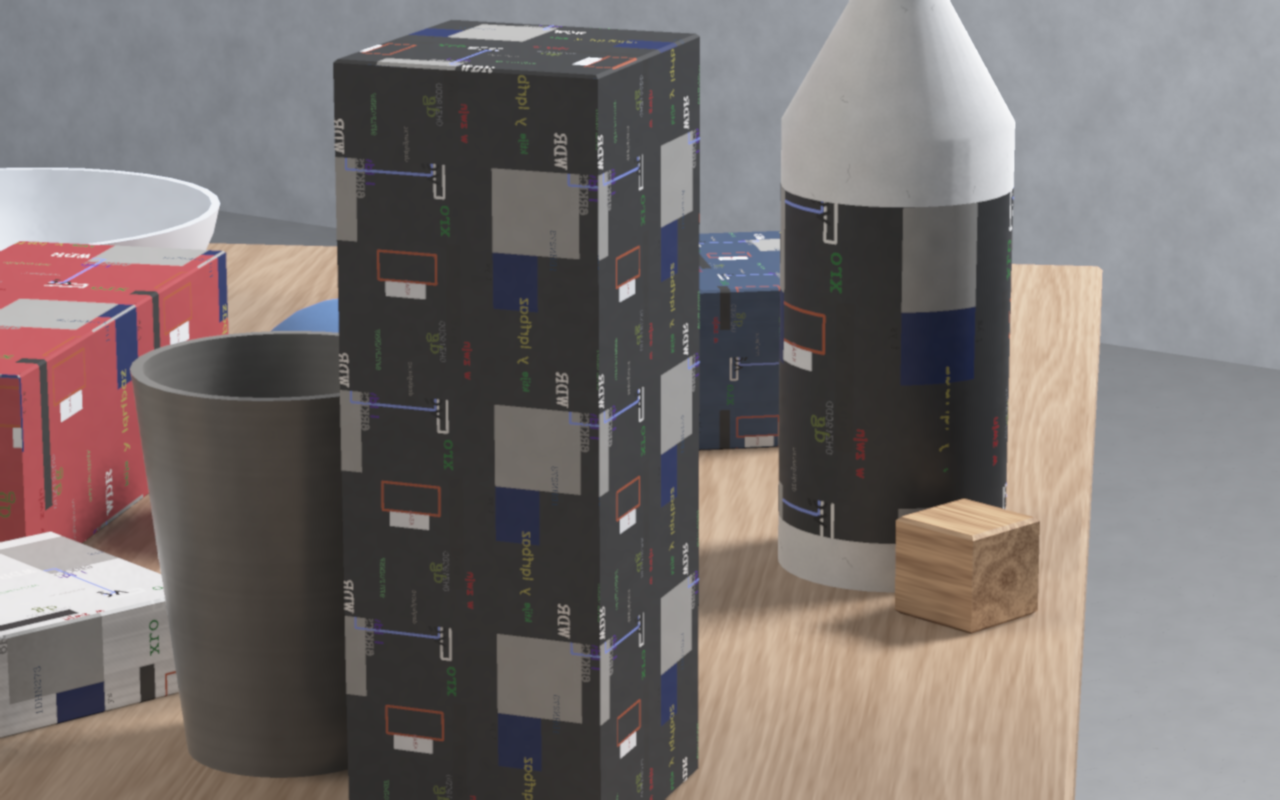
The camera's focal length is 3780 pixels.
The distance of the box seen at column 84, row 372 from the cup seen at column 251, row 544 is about 24 centimeters.
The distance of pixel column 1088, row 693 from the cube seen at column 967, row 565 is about 210 centimeters.
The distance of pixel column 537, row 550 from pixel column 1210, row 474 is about 298 centimeters.
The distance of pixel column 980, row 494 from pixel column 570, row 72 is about 30 centimeters.
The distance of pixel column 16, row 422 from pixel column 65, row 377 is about 4 centimeters.
